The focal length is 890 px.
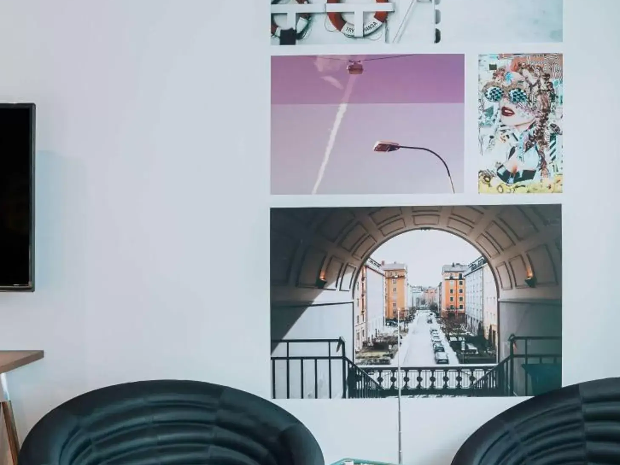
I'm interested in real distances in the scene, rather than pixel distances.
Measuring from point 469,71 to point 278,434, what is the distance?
1.67 meters

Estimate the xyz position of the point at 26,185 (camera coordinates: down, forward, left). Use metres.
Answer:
(-0.19, 3.64, 1.15)

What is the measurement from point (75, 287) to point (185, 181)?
65 centimetres

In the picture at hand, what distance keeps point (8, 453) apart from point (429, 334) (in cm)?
185

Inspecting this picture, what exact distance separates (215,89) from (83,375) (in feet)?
4.36

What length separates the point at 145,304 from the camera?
3774mm

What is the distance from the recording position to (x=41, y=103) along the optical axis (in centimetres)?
378

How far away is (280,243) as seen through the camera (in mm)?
3738

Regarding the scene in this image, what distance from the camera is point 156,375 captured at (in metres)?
3.77

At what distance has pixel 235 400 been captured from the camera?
3.51 meters

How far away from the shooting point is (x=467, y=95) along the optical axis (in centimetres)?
370

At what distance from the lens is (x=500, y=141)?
12.1 feet

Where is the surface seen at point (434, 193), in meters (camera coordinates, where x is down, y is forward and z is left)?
(-0.16, 3.70, -0.52)

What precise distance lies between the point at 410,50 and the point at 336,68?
31 cm

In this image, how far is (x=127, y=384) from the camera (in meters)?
3.49

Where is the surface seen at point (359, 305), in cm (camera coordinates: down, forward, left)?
(31, 374, -21)

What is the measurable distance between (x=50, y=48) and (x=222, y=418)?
1.70 m

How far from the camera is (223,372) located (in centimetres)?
377
